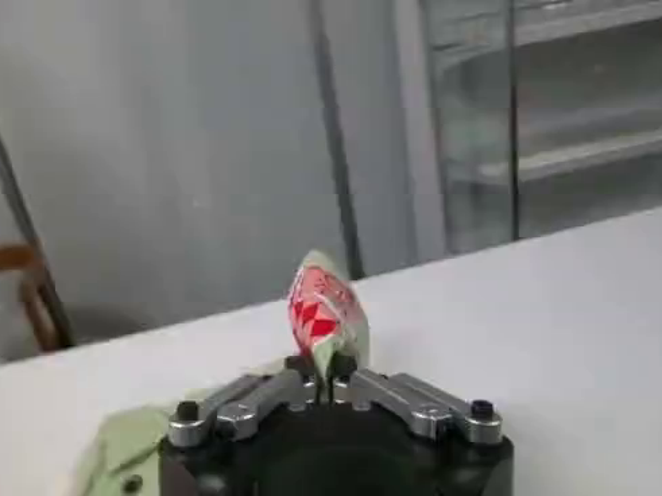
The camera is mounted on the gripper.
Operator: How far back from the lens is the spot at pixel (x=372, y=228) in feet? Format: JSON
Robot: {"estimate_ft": 6.4}
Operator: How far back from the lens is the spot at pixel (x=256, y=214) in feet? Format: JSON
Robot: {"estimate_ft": 5.9}
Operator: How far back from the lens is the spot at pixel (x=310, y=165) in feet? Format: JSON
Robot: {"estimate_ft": 5.9}
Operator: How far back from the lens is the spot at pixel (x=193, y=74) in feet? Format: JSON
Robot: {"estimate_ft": 5.3}
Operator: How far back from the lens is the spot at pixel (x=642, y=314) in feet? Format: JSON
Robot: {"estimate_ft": 1.5}
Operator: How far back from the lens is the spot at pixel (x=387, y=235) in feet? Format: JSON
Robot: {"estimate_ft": 6.5}
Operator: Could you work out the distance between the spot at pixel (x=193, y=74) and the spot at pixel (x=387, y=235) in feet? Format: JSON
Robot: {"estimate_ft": 3.3}
